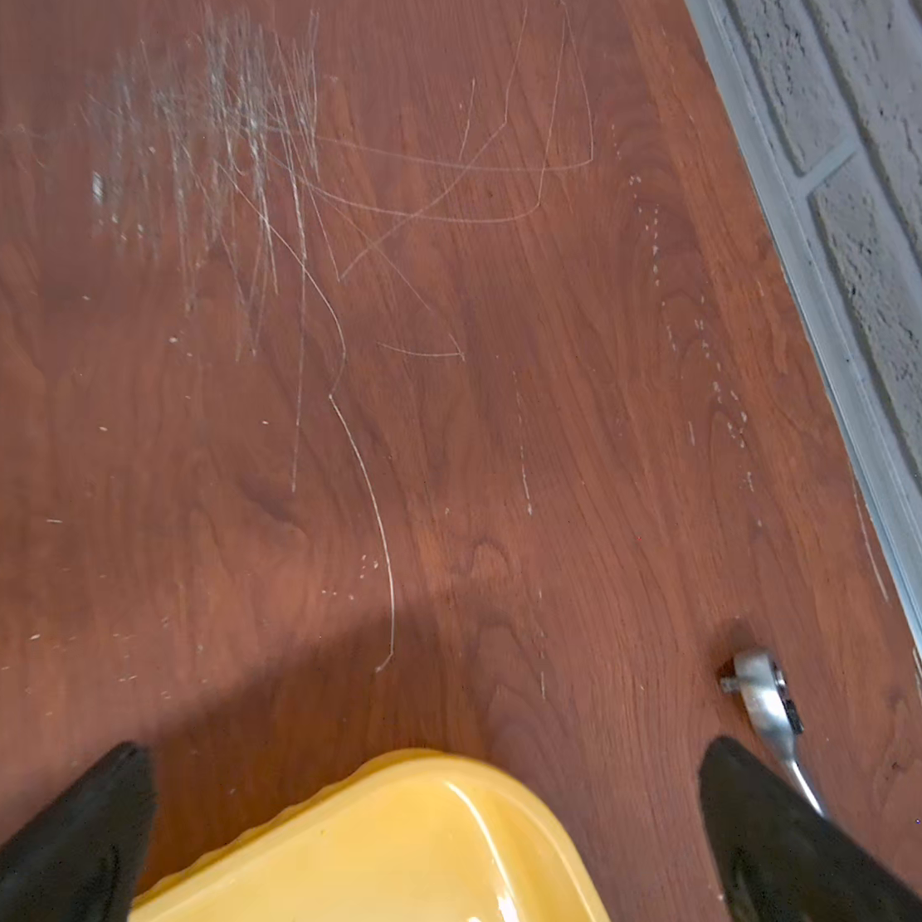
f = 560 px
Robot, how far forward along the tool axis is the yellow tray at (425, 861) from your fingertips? 2.7 in
